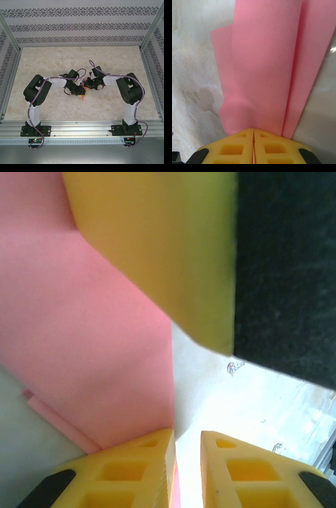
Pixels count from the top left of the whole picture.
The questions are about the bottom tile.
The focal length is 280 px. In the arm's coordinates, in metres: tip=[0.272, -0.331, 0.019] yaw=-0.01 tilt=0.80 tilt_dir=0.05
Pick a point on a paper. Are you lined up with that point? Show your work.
Paper: pixel (70, 326)
Where the gripper would land if lowered straight down: (176, 435)
Error right in the image ~ -0.029 m
Error up in the image ~ 0.049 m
Image right, in the arm's axes = (cos(yaw), sin(yaw)) = (cos(-0.01), sin(-0.01)) = (1.000, -0.010)
Image up, in the arm's axes = (-sin(yaw), cos(yaw)) = (0.010, 1.000)
Move = error right * image right + error up * image up = -0.029 * (1.000, -0.010) + 0.049 * (0.010, 1.000) = (-0.029, 0.049) m
Target = tip + move = (0.272, -0.331) + (-0.029, 0.049) = (0.243, -0.282) m
Length of the move = sqrt((-0.029)**2 + 0.049**2) = 0.057 m
Lined up (within 0.02 m)? 0.057 >= 0.02, so no
